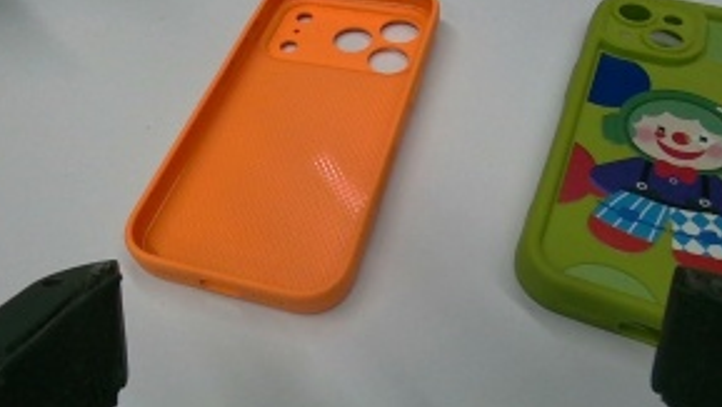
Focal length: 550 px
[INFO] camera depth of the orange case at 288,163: 196 mm
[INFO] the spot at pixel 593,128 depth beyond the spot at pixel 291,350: 36 mm
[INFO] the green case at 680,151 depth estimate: 183 mm
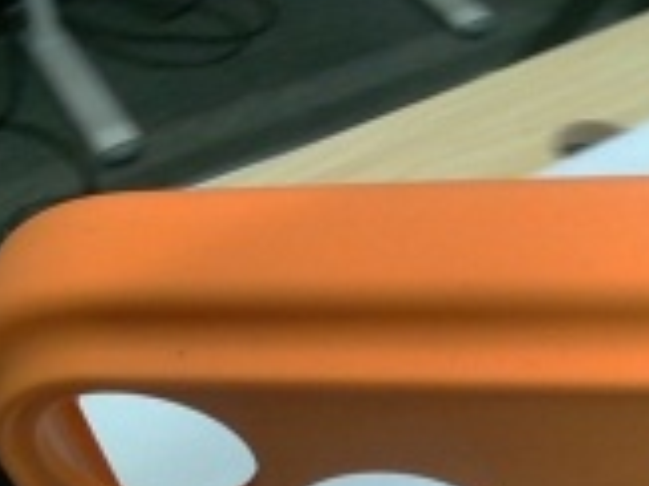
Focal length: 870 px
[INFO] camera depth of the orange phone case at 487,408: 59 mm
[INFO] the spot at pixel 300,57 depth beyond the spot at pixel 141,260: 1649 mm
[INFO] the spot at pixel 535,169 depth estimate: 484 mm
